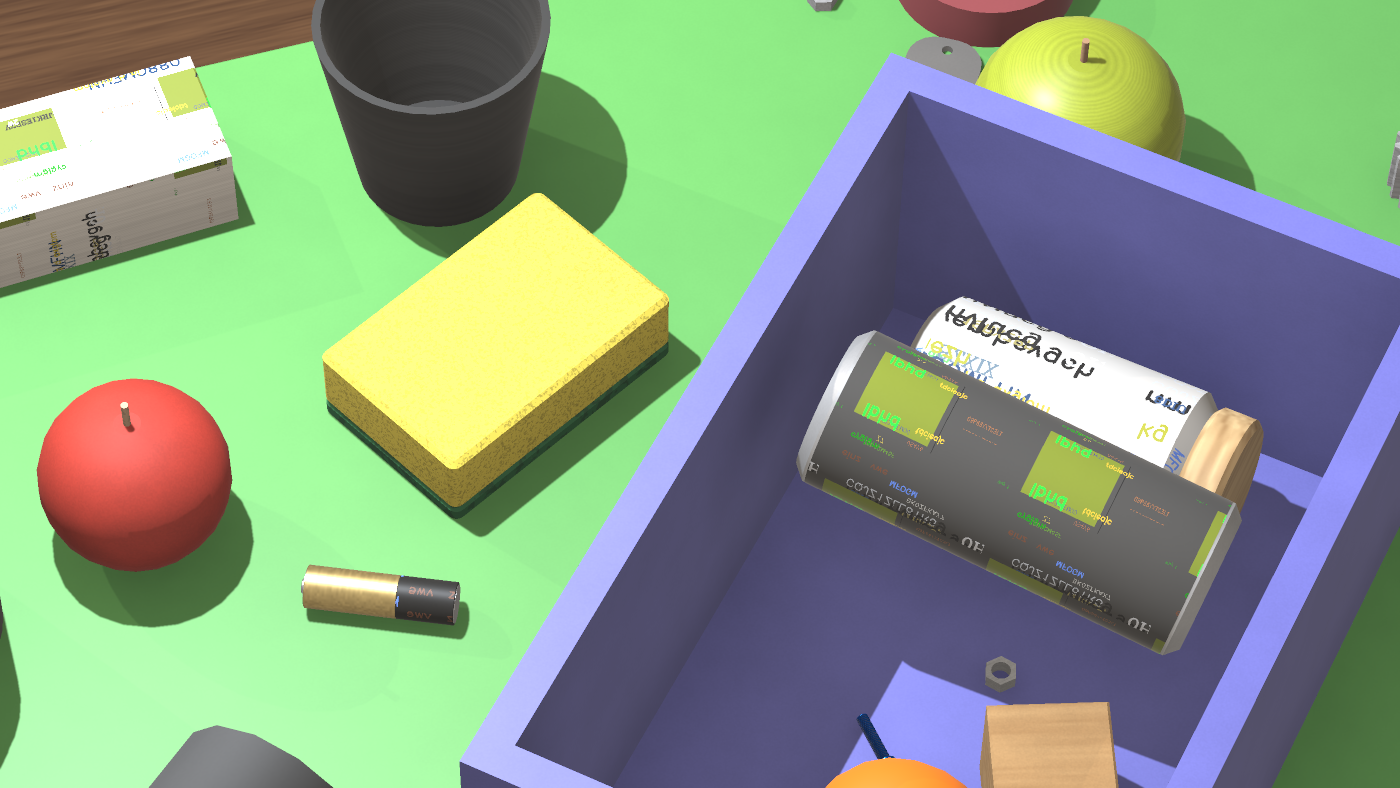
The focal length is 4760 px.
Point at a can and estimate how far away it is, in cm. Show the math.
Position in the image: (1017, 491)
Edges: (822, 398), (1210, 584)
Span in the image = √((1210 - 822)² + (584 - 398)²) = 430 px
Real span ≈ 13.3 cm
Distance = focal length · real span / span in the image = 4760 · 13.3 / 430 = 147.2 cm
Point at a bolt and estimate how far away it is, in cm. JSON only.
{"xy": [872, 737], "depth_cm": 152.3}
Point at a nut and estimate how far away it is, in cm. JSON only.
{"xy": [1001, 666], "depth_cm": 154.2}
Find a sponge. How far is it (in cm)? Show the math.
Position in the image: (496, 354)
Edges: (373, 450), (618, 255)
Span in the image = √((618 - 373)² + (450 - 255)²) = 313 px
Real span ≈ 10.6 cm
Distance = focal length · real span / span in the image = 4760 · 10.6 / 313 = 161.2 cm
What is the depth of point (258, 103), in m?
1.683
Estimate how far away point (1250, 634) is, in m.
1.414
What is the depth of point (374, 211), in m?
1.655
